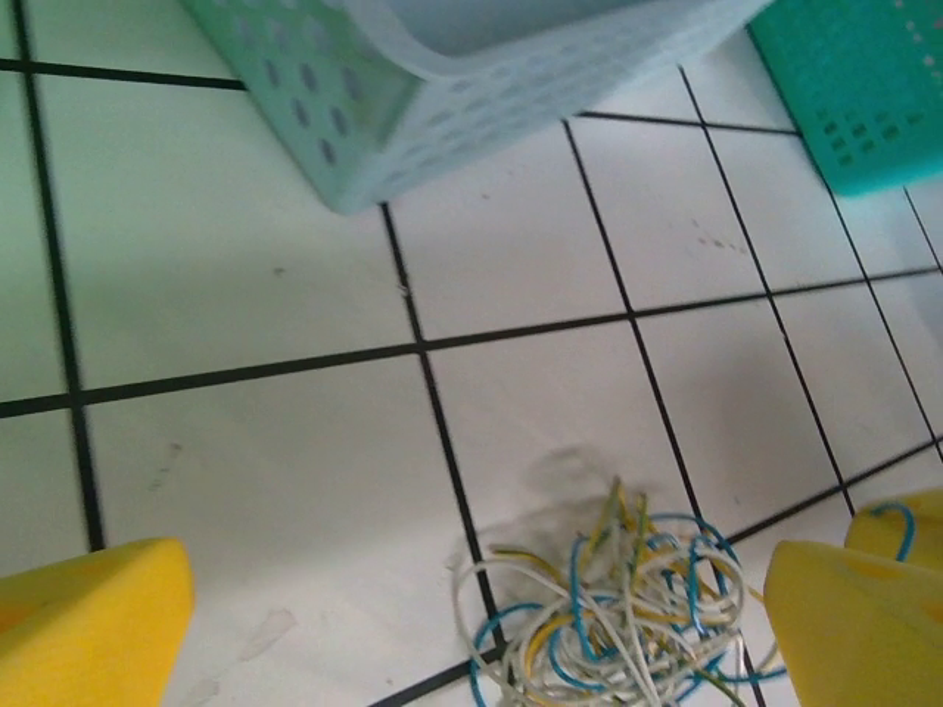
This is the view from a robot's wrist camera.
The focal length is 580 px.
Which way across the photo must the teal basket near (856, 65) be dragged so that it reaches the light blue basket near (385, 95)? Answer right or left. Format: JSON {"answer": "left"}
With this view, which vertical direction should the gripper go to avoid bumping into the light blue basket near (385, 95)? Format: JSON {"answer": "down"}
